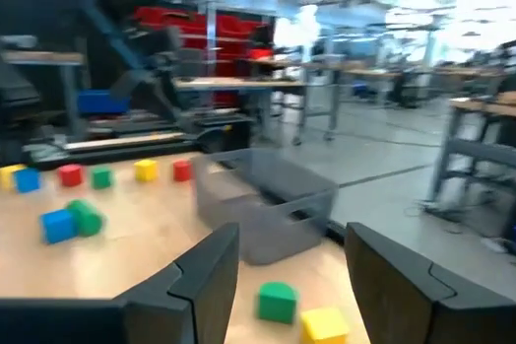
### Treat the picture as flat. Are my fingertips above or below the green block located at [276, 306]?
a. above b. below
a.

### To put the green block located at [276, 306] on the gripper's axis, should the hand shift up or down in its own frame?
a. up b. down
b.

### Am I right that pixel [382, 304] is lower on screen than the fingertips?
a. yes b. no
a.

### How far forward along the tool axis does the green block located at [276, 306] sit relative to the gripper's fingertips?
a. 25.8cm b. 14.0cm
b.

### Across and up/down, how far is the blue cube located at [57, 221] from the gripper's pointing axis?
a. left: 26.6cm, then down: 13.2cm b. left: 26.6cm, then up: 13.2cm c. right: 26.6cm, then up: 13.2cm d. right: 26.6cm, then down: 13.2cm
a.

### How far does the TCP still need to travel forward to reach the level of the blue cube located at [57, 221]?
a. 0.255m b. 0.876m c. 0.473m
a.

